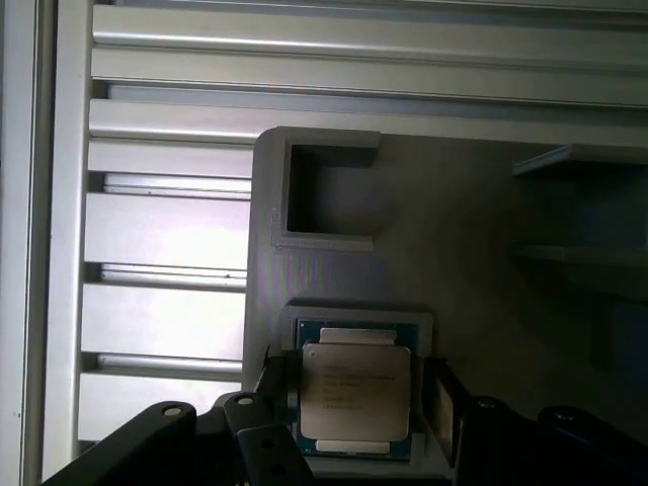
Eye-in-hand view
Judging by eye, the cpu at [357, 390] is 15.2 cm from the camera.
Judging by eye, the grey fixture at [324, 181] is 16.5 cm from the camera.
Judging by eye, pixel [372, 57] is 17.1 cm from the camera.
Judging by eye, pixel [104, 426] is 17.7 cm from the camera.
Judging by eye, pixel [114, 393] is 17.6 cm from the camera.
Judging by eye, pixel [277, 169] is 13.0 cm from the camera.
The depth of pixel [423, 39] is 16.9 cm.
